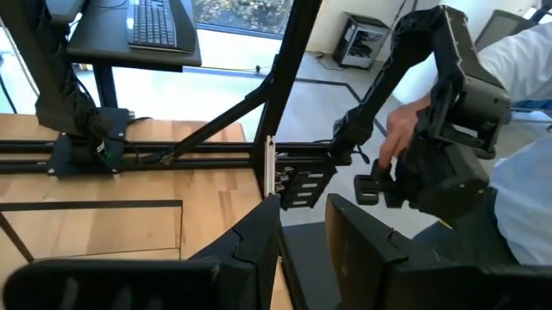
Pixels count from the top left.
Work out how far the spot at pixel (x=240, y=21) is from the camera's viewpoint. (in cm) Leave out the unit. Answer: 299.4
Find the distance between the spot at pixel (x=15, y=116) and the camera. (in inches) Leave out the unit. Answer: 24.9
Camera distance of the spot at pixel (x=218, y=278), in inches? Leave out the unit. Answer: 1.4
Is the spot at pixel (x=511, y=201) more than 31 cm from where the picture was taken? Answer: Yep
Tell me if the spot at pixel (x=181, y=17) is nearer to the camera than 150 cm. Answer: Yep
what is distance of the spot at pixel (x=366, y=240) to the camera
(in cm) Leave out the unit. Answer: 6.8
